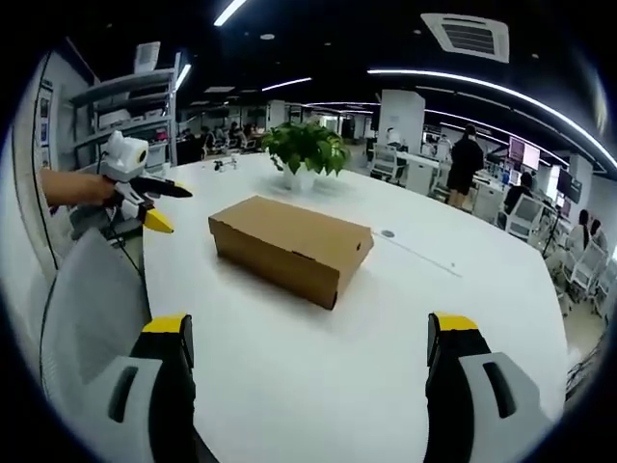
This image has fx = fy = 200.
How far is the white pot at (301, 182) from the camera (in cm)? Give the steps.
Physical size ≈ 13.7 cm
Edge pixels: (283, 177), (315, 177)
Size in pixels = 315 − 283 = 32 px
Depth = focal length × physical size ÷ size in pixels = 200 × 13.7 ÷ 32 = 85.6 cm
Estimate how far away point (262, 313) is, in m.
0.300
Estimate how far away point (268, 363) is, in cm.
22.4
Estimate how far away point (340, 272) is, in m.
0.273
